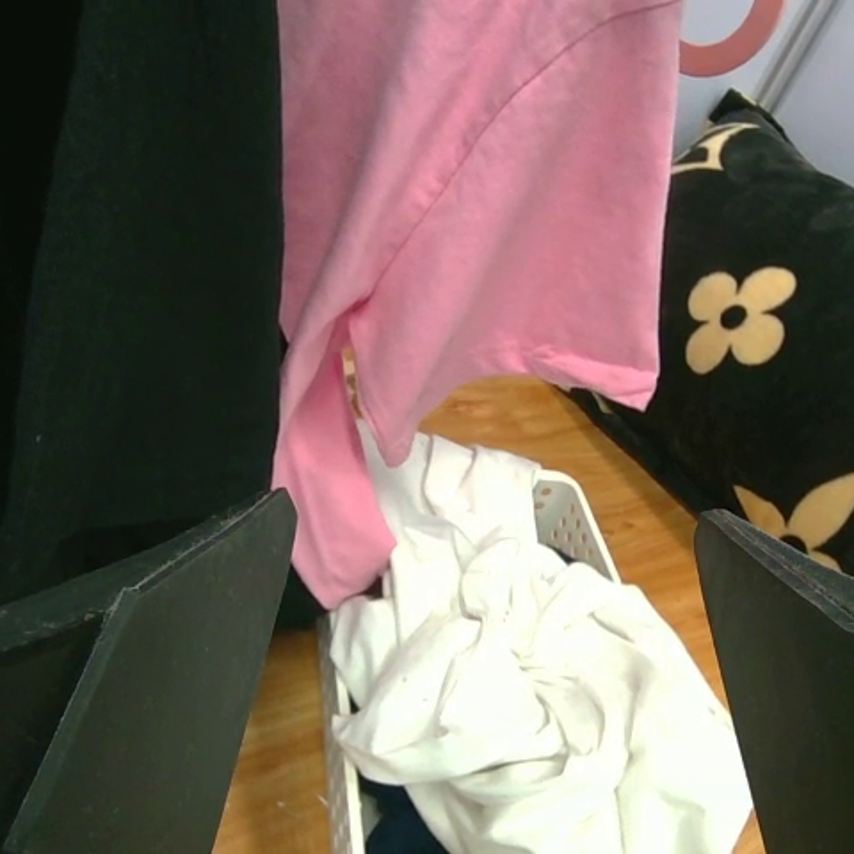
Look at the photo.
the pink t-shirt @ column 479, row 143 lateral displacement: 1.0 cm to the left
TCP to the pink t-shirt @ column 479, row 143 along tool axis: 19.0 cm
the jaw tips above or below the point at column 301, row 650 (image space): above
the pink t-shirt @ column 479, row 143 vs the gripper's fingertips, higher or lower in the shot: higher
